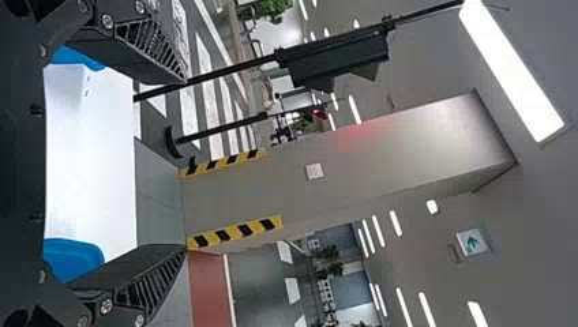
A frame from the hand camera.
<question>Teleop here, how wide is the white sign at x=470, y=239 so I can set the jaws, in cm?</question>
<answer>24.8 cm</answer>
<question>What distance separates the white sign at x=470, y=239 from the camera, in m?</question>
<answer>About 2.973 m.</answer>
